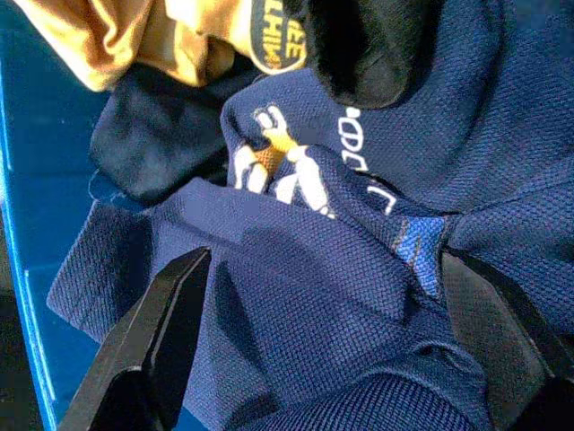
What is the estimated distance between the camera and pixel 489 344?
83mm

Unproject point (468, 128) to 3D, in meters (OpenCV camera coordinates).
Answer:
(0.046, -0.021, 0.093)

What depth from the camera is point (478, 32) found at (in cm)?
8.3

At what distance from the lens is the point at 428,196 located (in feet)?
0.357

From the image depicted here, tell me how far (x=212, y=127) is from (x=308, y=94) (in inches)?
1.98

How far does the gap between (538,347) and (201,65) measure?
0.460ft

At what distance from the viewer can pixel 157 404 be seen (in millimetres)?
71

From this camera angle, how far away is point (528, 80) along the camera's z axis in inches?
3.47

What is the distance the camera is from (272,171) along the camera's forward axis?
13.6 cm

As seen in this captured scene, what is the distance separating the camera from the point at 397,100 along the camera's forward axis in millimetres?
94

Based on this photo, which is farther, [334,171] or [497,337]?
[334,171]

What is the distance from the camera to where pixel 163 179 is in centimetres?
15.0

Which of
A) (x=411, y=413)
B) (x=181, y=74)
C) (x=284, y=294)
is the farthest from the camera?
(x=181, y=74)

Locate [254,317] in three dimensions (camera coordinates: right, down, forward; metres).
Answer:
(-0.010, 0.033, 0.109)

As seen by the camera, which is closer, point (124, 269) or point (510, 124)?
point (510, 124)

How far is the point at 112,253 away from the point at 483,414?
114mm

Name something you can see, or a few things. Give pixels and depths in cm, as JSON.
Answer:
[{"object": "small printed logo", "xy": [419, 242], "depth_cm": 10.5}]

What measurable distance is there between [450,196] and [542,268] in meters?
0.029
